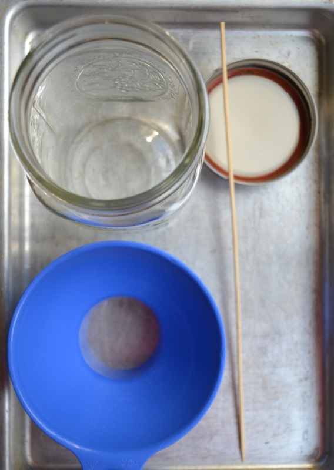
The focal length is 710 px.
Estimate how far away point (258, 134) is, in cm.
40.1
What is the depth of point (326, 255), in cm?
41.6
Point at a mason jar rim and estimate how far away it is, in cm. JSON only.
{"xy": [28, 151], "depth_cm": 32.1}
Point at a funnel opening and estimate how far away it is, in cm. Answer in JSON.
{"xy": [119, 337], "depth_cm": 41.4}
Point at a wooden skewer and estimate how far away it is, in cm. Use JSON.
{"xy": [235, 242], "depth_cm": 40.3}
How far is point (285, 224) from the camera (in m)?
0.414
